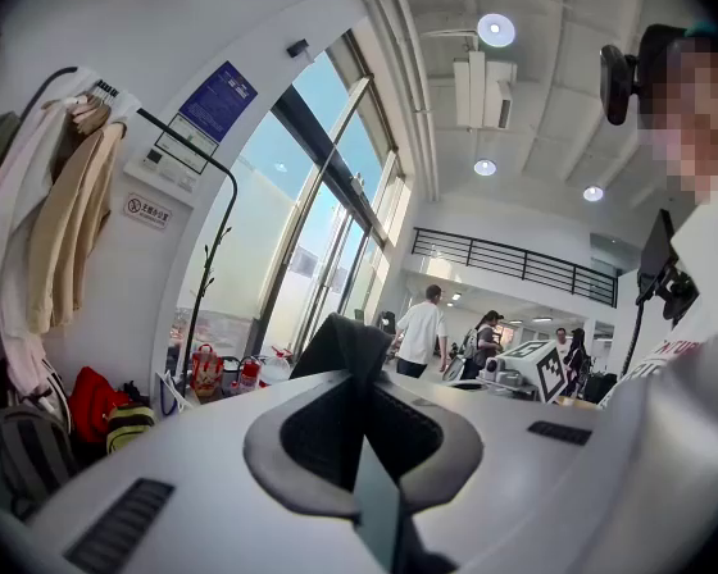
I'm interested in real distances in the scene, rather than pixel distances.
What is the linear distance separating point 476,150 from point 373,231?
3.831 m

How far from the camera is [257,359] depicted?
1.384 meters

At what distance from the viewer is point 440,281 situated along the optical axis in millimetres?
4960

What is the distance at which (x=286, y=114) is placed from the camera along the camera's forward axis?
132.9 cm

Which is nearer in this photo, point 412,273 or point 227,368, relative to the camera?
point 227,368

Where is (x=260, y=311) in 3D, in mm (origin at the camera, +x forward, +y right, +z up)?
(1817, -984, -259)

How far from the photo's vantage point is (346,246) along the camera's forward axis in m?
2.968

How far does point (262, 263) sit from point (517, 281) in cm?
535.3

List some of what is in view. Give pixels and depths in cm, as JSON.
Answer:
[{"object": "coat rack", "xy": [200, 295], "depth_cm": 81.5}]

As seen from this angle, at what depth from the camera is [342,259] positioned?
2.961 metres

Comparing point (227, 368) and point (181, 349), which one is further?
point (227, 368)

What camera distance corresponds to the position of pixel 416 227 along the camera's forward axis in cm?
516.5

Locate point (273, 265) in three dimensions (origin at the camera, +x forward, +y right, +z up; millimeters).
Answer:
(1842, -859, 209)

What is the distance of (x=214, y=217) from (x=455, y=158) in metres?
5.864

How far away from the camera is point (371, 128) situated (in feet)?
9.325

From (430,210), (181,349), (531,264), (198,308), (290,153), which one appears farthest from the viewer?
(430,210)

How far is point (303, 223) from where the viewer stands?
1.942m

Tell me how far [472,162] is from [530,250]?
2.816 meters
